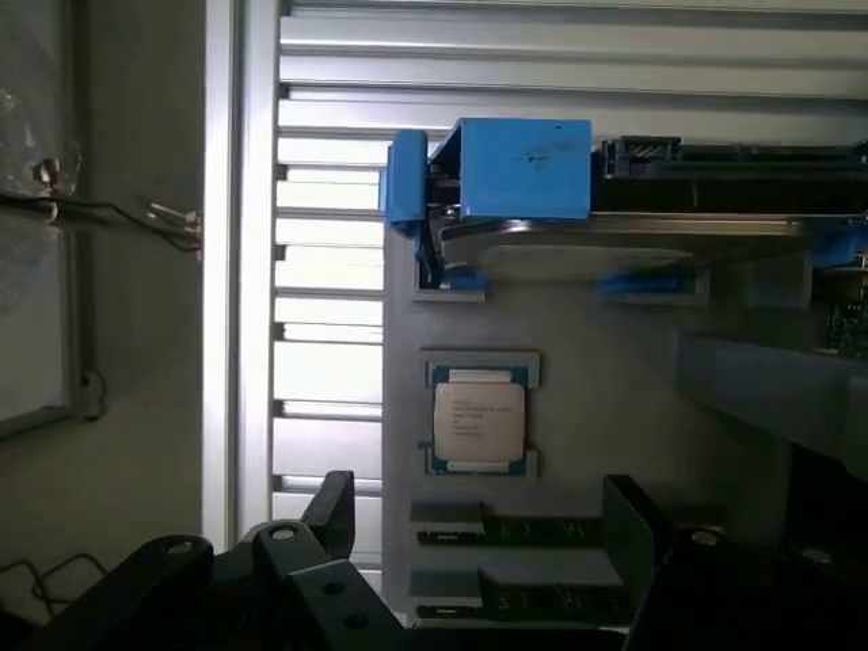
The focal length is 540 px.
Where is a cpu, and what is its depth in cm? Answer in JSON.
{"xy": [479, 419], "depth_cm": 25.1}
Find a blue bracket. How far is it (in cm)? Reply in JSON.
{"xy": [522, 171], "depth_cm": 10.6}
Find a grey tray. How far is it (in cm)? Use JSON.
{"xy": [609, 395], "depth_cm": 26.1}
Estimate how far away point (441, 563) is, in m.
0.266
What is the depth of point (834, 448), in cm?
14.4
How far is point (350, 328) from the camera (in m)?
0.271
